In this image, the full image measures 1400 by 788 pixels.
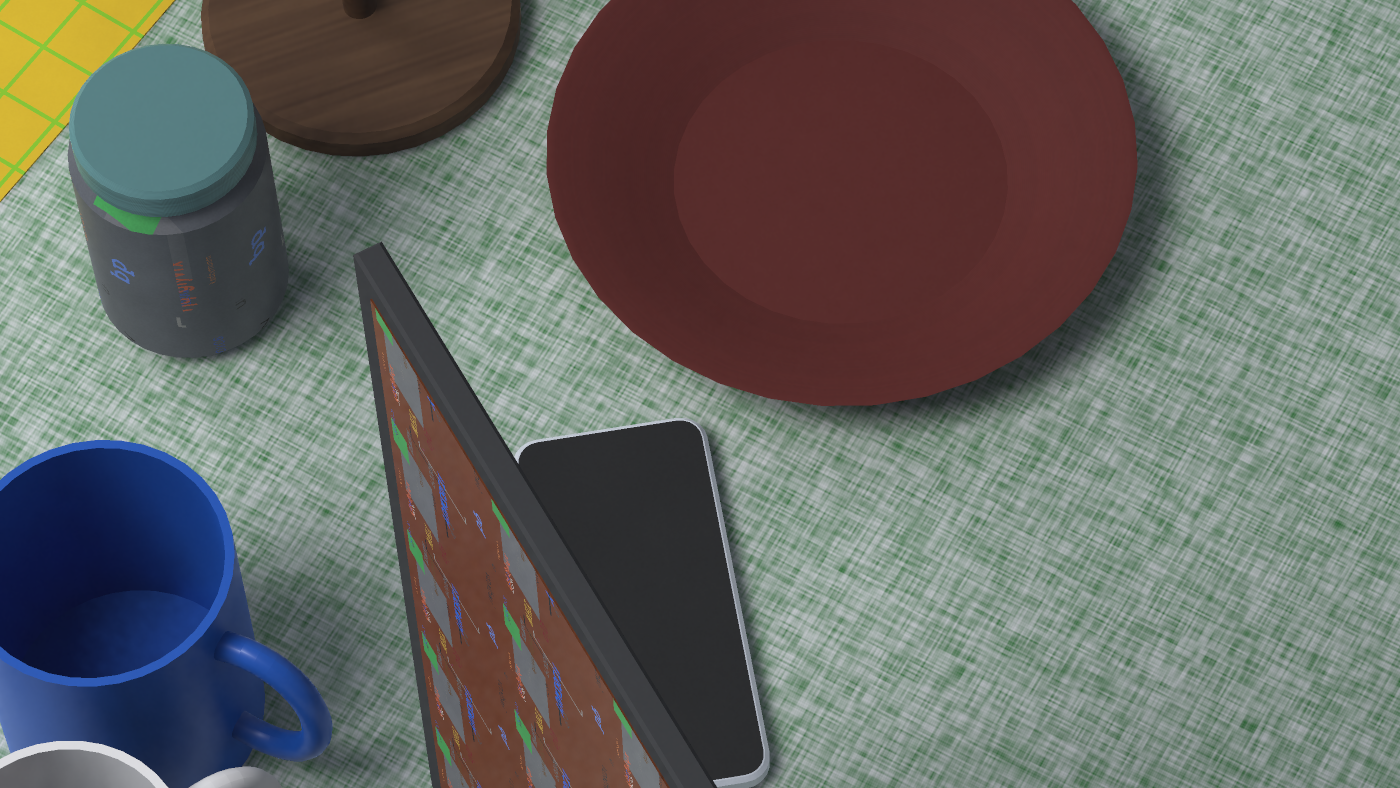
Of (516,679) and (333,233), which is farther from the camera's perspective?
(333,233)

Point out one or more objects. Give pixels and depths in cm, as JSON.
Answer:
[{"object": "plate", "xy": [841, 185], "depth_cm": 169.6}, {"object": "phone", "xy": [662, 574], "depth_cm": 161.5}]

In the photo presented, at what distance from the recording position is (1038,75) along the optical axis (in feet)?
5.599

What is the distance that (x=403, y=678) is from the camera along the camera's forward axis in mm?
1606

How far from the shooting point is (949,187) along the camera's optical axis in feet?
5.559

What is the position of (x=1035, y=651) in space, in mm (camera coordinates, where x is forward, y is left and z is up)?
(1608, -114, -87)

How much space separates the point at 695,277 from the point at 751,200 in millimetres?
39

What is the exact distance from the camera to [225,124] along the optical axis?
5.209 feet

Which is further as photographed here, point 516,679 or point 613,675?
point 516,679

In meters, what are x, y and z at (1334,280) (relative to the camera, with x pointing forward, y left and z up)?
(1.678, -0.224, 0.040)

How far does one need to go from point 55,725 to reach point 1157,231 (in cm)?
43.8

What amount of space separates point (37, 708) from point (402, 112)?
294 mm

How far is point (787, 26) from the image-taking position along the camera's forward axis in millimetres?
1726

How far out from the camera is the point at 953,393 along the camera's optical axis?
165.8cm

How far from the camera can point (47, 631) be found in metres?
1.612

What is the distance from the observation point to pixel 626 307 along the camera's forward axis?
5.412 feet

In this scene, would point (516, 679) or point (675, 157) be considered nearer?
point (516, 679)

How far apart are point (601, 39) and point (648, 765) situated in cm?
62.0
